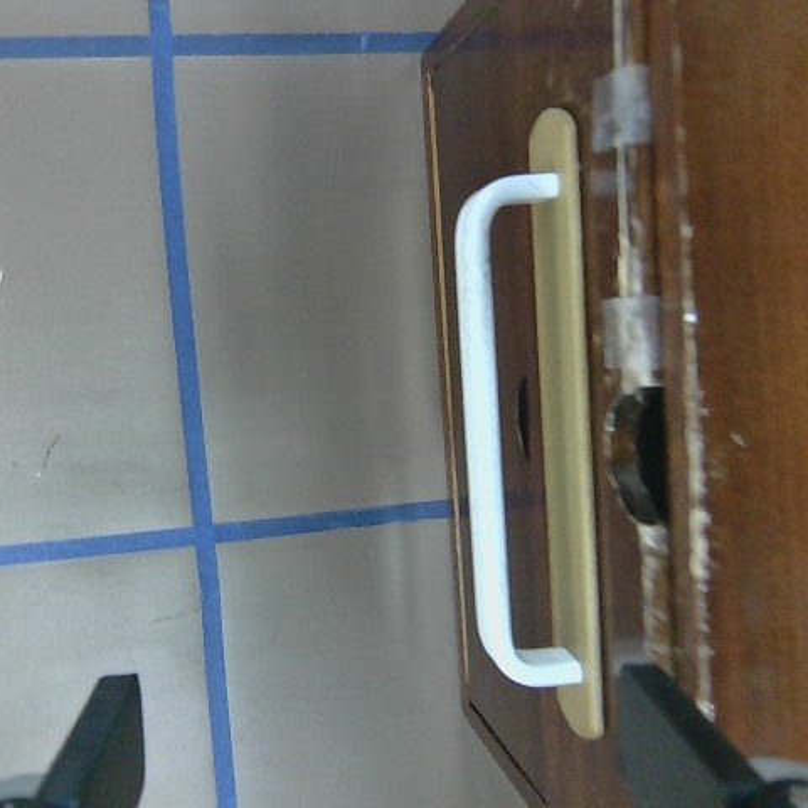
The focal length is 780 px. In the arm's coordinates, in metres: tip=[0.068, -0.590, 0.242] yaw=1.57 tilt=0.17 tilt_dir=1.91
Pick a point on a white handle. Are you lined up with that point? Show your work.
White handle: pixel (551, 665)
Spot straight below the gripper: (264, 494)
Gap right in the image ≈ 0.079 m
Gap up in the image ≈ -0.035 m
Image right, in the arm's axes = (cos(yaw), sin(yaw)) = (cos(1.57), sin(1.57)) = (0.001, 1.000)
Image up, in the arm's axes = (-sin(yaw), cos(yaw)) = (-1.000, 0.001)
Move = gap right × image right + gap up × image up = 0.079 × (0.001, 1.000) + (-0.035) × (-1.000, 0.001) = (0.035, 0.079) m
Goal = tip + move = (0.068, -0.590) + (0.035, 0.079) = (0.103, -0.511) m
Length of the move = √(0.035² + 0.079²) = 0.086 m
Lined up (within 0.02 m)? 0.086 ≥ 0.02, so no
